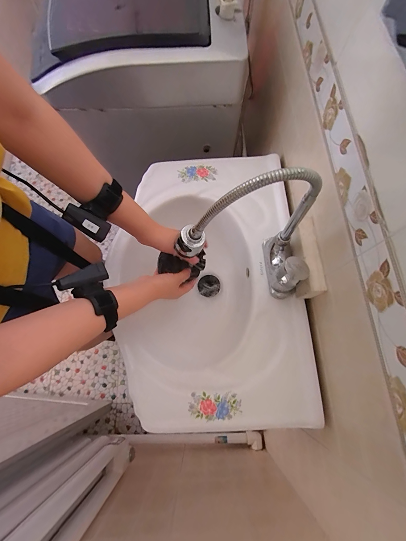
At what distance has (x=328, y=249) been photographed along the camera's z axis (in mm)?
437

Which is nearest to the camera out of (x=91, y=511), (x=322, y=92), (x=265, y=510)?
(x=322, y=92)

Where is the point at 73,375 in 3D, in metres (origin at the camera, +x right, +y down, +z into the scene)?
(-0.596, 0.484, 1.140)

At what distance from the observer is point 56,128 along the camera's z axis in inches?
13.24

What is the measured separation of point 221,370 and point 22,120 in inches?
19.47

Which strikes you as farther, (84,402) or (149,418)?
(84,402)

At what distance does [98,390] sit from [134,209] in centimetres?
101.2

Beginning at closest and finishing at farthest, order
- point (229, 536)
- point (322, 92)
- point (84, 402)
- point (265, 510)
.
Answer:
point (322, 92), point (229, 536), point (265, 510), point (84, 402)

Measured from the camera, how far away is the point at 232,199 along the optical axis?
0.314m

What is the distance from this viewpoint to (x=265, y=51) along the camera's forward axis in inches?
29.33

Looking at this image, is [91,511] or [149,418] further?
[91,511]

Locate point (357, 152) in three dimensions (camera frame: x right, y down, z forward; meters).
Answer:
(0.214, -0.163, 0.342)

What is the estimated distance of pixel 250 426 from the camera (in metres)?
0.440

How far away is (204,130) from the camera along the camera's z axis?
2.226 ft

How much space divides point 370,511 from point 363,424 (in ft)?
0.381

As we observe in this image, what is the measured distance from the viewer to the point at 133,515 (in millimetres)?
581

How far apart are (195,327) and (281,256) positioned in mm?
245

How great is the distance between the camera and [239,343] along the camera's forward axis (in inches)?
20.17

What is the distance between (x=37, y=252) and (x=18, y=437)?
3.000ft

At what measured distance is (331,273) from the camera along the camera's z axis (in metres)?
0.427

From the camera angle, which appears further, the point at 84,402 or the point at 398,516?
the point at 84,402

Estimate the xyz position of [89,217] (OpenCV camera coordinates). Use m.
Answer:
(-0.180, -0.084, 0.393)

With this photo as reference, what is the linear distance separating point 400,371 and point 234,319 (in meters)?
0.316
